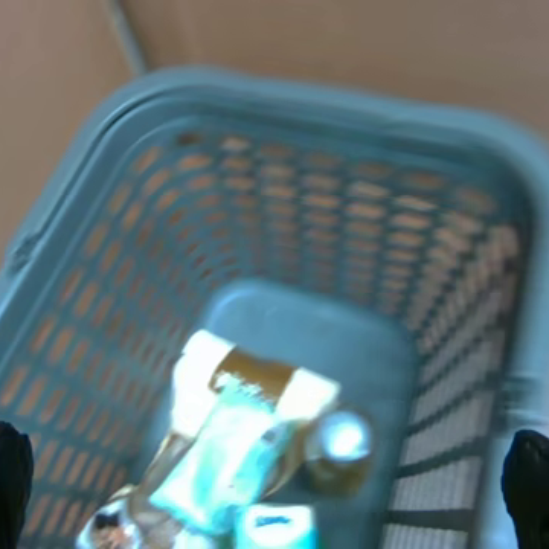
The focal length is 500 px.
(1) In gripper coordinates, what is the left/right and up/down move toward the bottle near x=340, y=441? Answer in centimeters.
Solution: Go 4.8 cm to the right and 15.1 cm down.
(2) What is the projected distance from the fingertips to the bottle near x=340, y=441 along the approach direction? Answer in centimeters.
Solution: The bottle near x=340, y=441 is 15.5 cm ahead.
